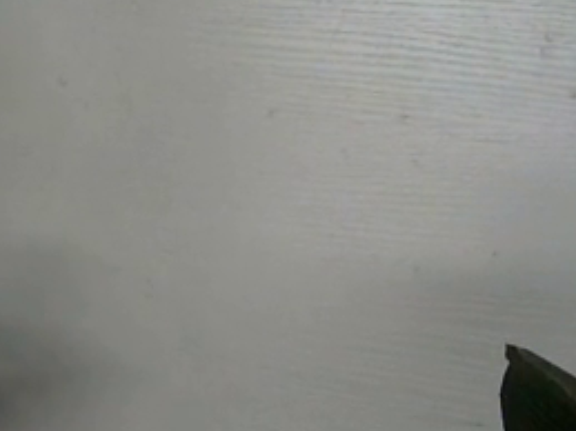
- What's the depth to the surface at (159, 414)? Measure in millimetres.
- 450 mm.
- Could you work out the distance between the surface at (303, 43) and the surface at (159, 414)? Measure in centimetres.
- 20.3 cm.
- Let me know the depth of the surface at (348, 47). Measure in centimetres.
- 42.5 cm.
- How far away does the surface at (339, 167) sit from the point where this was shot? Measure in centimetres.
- 42.5 cm.
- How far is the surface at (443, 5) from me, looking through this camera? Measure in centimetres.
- 41.3 cm.
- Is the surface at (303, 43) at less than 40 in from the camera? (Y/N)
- Y.
